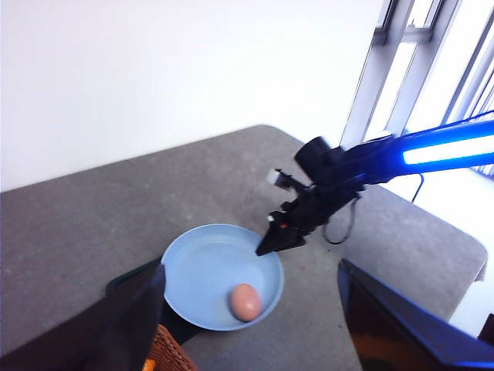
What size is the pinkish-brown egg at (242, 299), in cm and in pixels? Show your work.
Actual size ≈ 6.1 cm
Edge pixels: (236, 286), (252, 319)
Size in the image = sqrt((252 - 236)^2 + (319 - 286)^2) = 37 px
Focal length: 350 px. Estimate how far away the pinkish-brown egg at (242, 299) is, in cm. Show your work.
Distance from the camera = focal length * actual size / size in the image = 350 * 6.1 / 37 = 57.7 cm
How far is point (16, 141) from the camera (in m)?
0.710
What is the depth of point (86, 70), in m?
0.734
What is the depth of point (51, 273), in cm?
59.4
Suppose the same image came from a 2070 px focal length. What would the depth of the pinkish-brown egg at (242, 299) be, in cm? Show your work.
Distance from the camera = focal length * actual size / size in the image = 2070 * 6.1 / 37 = 341.3 cm
